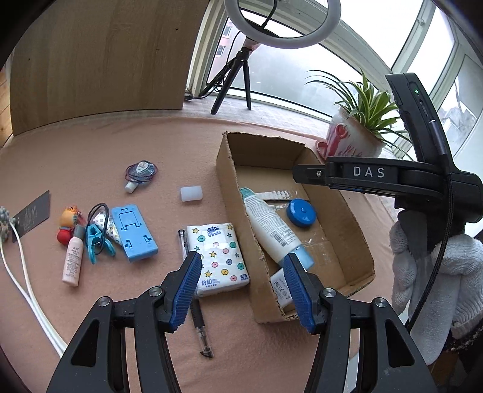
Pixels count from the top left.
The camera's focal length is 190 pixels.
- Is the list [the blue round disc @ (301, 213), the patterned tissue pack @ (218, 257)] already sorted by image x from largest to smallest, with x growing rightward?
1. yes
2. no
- 1. yes
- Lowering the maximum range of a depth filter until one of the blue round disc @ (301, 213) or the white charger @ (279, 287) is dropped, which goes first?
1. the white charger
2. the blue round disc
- 2. the blue round disc
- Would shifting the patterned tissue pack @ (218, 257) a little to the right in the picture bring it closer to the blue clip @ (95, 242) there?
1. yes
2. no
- 2. no
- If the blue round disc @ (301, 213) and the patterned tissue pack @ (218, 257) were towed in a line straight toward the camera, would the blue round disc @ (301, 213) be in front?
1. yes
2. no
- 2. no
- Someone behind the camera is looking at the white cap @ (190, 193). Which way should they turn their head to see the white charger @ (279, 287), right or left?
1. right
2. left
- 1. right
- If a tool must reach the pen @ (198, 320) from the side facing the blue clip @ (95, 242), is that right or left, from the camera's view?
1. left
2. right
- 1. left
